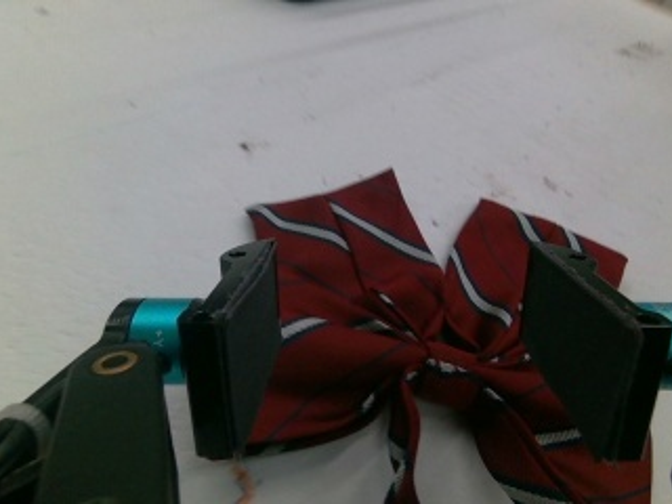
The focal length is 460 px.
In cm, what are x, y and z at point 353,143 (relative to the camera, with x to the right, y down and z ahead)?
(0.9, -5.2, 21.9)

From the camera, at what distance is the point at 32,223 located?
0.16m

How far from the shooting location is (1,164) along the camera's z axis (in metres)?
0.18

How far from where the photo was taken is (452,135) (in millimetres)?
238

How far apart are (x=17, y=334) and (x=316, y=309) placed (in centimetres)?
8.6

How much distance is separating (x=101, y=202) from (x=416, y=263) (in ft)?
0.39

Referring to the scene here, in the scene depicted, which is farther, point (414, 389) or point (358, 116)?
point (358, 116)

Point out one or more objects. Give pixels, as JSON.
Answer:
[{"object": "bow tie", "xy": [385, 305]}]

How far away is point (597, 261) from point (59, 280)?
0.20 meters

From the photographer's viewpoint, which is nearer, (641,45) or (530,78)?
(530,78)

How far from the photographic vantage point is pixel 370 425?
12.5 cm

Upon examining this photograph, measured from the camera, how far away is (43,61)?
0.733 ft

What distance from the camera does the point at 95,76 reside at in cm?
22.2

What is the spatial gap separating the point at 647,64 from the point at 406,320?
0.34 meters

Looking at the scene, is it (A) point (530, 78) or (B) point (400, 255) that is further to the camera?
(A) point (530, 78)

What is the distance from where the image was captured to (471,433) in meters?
0.12

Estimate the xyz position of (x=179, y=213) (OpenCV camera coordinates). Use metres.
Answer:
(-0.058, -0.015, 0.174)

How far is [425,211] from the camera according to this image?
195 millimetres
